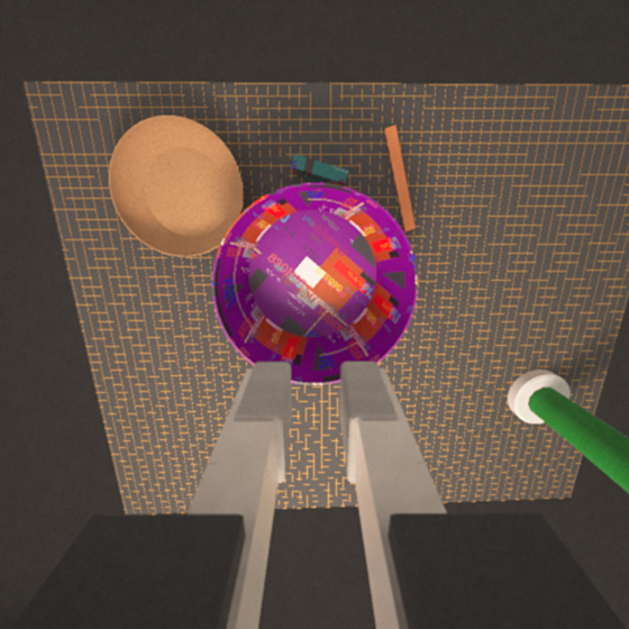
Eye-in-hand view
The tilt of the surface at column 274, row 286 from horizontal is 0 deg.
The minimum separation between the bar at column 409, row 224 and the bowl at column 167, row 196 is 19.1 cm.
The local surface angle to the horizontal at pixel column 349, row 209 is 78 deg.
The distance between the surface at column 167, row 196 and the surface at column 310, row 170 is 19.1 cm.
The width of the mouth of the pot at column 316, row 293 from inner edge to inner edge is 21.9 cm.
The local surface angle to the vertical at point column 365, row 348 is 8 deg.
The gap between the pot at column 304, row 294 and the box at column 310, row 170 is 1.9 cm.
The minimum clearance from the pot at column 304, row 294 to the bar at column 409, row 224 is 4.9 cm.
